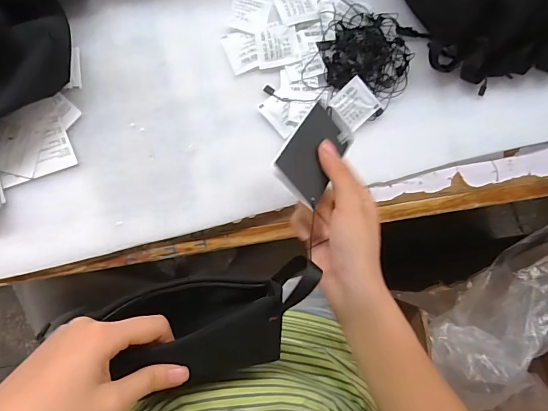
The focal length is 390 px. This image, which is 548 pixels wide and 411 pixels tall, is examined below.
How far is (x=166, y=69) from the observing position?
40.2 centimetres

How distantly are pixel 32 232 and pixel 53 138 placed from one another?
3.66 inches

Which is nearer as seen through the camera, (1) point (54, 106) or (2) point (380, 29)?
(1) point (54, 106)

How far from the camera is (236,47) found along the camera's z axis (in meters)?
0.411

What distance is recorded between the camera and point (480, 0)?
1.257 ft

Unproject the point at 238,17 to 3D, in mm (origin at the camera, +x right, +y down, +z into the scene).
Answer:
(-37, -188, 412)

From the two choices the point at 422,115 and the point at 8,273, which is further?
the point at 422,115

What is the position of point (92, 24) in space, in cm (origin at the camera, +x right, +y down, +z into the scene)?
(-17.9, -17.6, 39.1)

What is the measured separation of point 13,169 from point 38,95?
0.245 feet

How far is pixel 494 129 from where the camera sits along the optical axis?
0.455m

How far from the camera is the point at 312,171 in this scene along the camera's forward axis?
0.321 metres

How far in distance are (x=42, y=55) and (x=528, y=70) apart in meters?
0.486

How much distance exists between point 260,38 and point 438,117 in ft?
0.677

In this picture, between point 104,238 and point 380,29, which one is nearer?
point 104,238

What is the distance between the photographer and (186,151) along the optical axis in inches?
15.44

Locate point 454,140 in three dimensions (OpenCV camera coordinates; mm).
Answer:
(195, -69, 444)

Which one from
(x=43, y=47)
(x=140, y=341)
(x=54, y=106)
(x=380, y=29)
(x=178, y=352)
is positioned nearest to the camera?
(x=140, y=341)

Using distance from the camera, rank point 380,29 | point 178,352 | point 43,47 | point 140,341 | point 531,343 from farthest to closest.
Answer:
point 531,343 > point 380,29 > point 43,47 > point 178,352 > point 140,341

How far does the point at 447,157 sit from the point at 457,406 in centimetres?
25.0

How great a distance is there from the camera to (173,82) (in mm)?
401

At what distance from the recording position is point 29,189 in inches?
14.40

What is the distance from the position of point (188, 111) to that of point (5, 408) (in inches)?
11.46

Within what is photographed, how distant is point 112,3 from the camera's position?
0.397 metres
